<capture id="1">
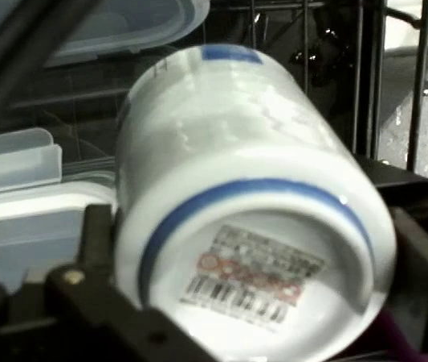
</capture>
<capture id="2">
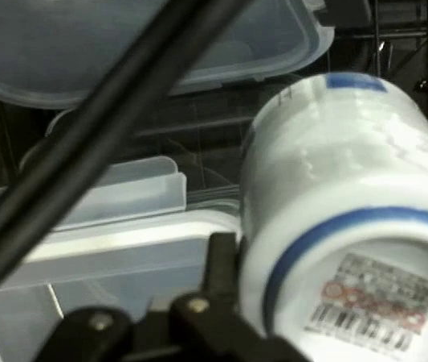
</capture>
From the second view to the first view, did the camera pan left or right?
right
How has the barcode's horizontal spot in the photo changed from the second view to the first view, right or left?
left
